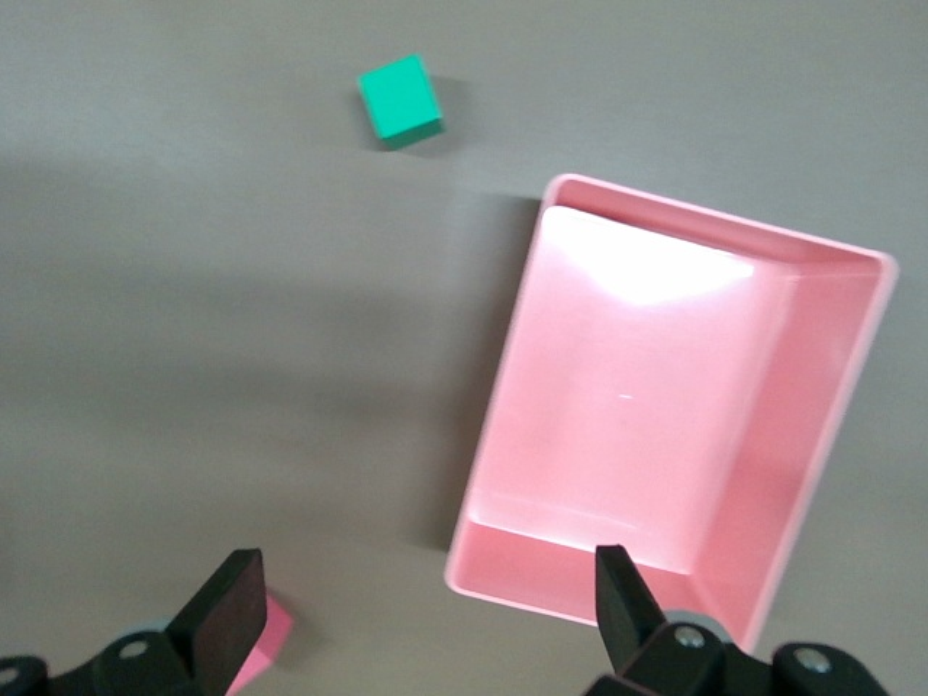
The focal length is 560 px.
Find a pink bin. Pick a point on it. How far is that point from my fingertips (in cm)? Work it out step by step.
Where the fingertips would meet: at (430, 554), depth ≈ 16.4 cm
Pink bin: at (580, 573), depth ≈ 49.0 cm
Ahead = object depth - fingertip depth = 49.0 - 16.4 = 32.6 cm
Right of the fingertips ≈ 11.0 cm
Down from the fingertips ≈ 13.6 cm
Total distance = sqrt(ahead^2 + right^2 + down^2) = sqrt(32.6^2 + 11.0^2 + 13.6^2) = 37.0 cm
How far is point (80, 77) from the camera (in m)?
0.474
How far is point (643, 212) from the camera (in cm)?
42.9
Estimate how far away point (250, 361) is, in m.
0.511
